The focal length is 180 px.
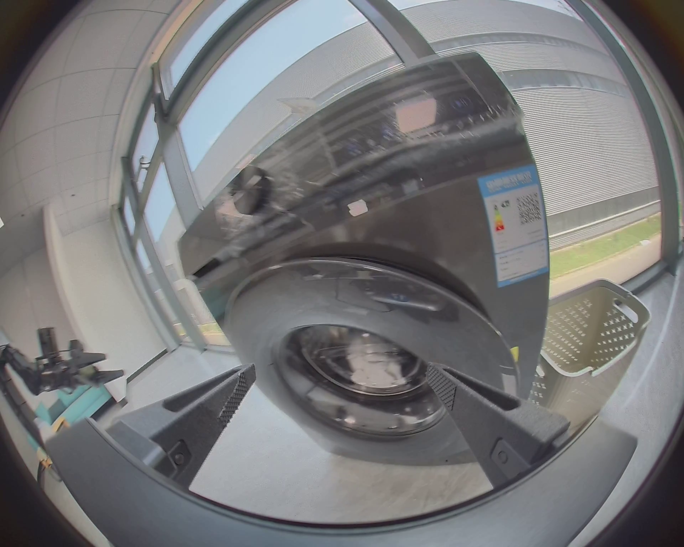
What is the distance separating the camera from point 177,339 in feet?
8.442

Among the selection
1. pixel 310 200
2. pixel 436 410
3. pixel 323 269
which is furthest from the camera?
pixel 436 410

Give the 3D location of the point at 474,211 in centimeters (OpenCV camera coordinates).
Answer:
(12.1, -5.6, 14.2)

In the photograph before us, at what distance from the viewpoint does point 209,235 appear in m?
0.255

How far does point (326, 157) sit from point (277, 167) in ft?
0.202

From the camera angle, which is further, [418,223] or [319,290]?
[319,290]

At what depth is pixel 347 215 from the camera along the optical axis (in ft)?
0.590

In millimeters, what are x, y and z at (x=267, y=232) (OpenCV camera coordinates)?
(-90, -49, 213)

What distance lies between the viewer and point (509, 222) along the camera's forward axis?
0.134 meters

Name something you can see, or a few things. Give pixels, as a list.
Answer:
- basket (591, 335)

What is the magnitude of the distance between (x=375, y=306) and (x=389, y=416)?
0.303 m

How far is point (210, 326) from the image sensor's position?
1.759 meters

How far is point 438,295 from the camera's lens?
18.6cm

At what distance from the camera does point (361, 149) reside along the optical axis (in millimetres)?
147

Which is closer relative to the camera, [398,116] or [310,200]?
[398,116]

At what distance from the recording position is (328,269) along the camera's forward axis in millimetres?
213

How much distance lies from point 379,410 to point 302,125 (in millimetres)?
526

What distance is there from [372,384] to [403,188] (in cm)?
46.6
